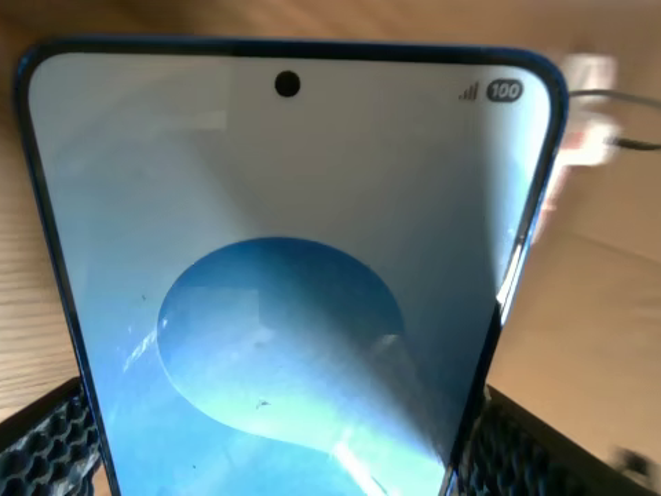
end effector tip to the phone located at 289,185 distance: 5 cm
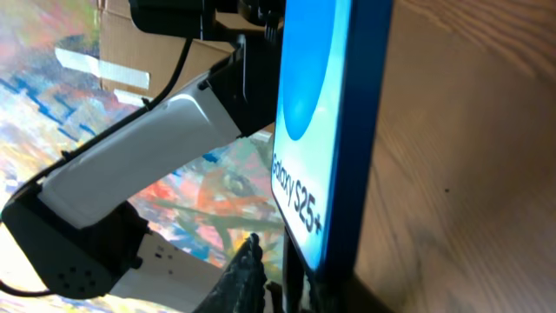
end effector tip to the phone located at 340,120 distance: 6 cm
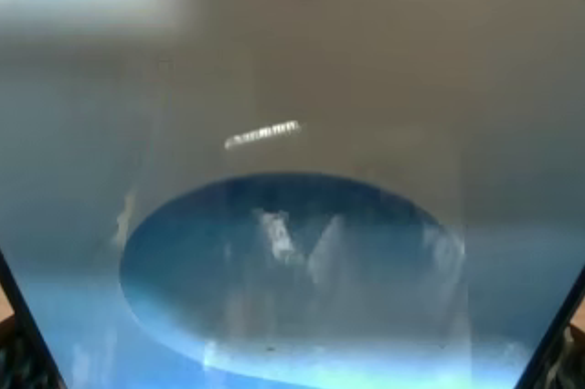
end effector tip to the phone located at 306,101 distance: 5 cm
